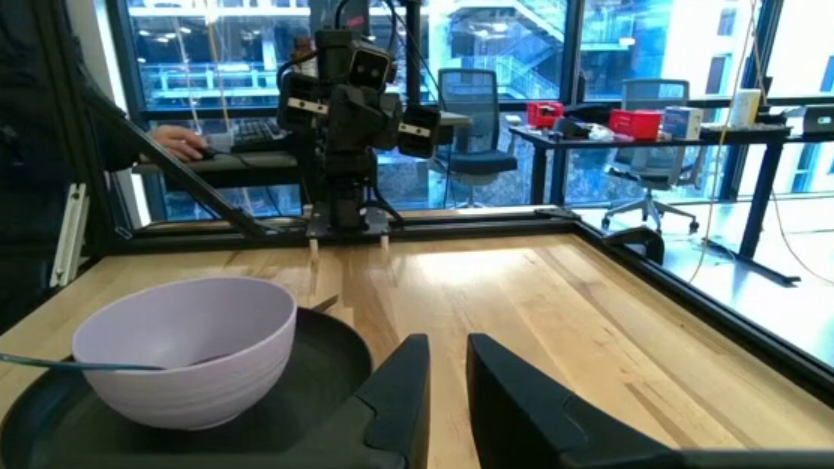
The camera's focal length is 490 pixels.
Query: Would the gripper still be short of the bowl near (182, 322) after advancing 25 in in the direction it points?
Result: no
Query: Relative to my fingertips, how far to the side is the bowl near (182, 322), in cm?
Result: left by 19.7
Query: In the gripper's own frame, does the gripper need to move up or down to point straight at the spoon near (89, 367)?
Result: down
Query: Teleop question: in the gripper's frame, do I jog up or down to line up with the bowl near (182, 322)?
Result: down
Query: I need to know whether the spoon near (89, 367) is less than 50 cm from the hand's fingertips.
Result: yes
